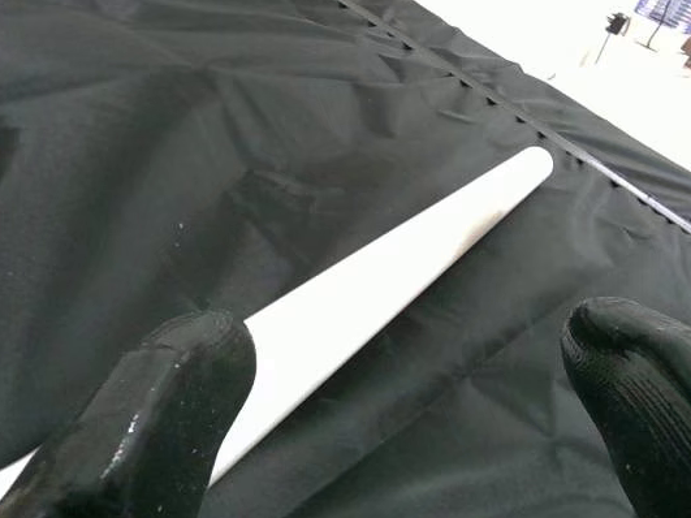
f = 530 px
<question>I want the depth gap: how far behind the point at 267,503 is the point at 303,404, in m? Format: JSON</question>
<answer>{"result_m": 0.030}</answer>
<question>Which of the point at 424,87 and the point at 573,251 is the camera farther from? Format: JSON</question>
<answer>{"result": "point at 424,87"}</answer>
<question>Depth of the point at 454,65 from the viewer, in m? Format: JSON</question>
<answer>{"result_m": 0.507}</answer>
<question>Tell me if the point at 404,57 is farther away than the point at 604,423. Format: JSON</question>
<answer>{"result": true}</answer>
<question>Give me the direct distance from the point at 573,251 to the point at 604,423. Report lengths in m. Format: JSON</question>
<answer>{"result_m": 0.260}</answer>
